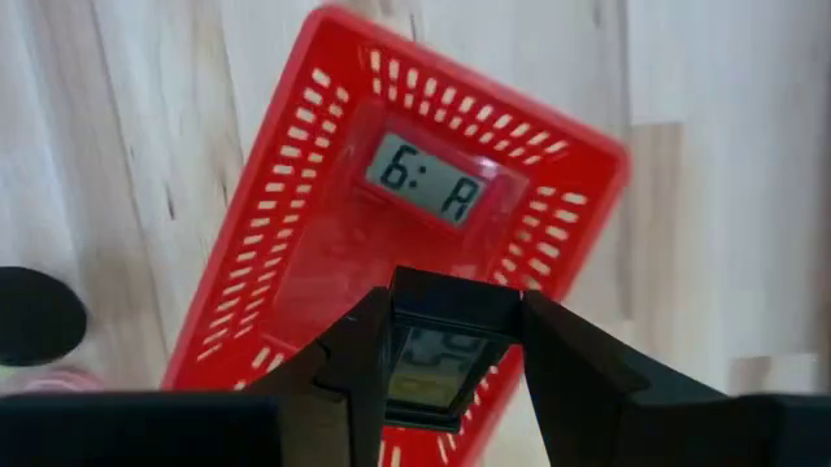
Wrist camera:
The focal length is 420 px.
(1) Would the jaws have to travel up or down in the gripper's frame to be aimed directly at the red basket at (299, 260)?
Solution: down
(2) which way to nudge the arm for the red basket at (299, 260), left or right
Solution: left
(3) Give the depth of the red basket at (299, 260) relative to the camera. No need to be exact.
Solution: 8 in
